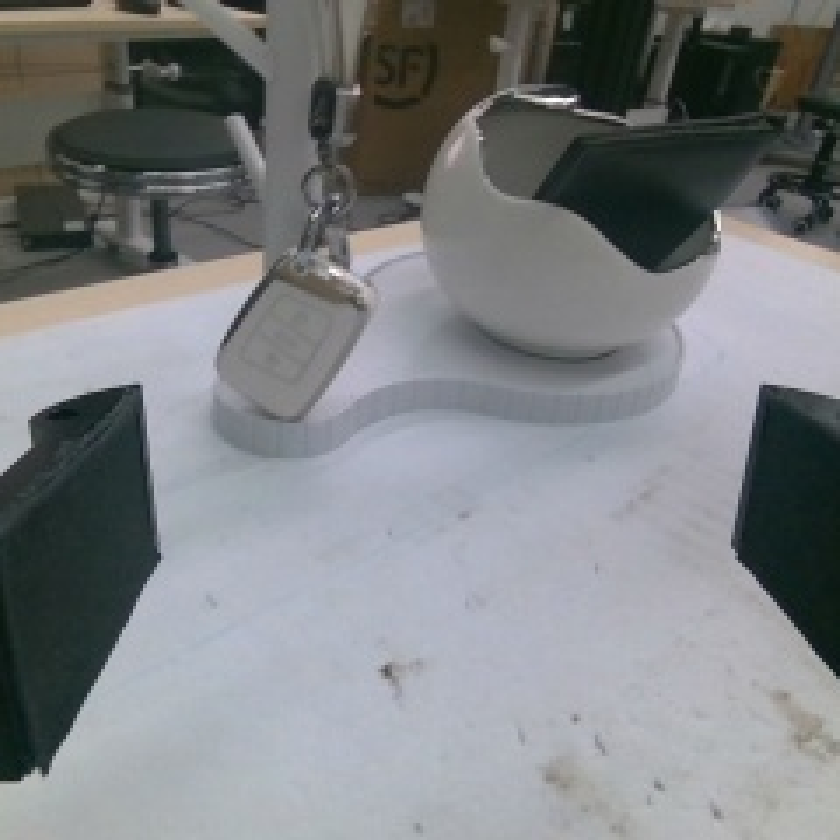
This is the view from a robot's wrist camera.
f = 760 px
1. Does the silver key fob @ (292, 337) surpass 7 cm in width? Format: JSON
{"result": false}
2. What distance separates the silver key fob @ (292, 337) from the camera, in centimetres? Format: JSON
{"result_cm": 26.7}
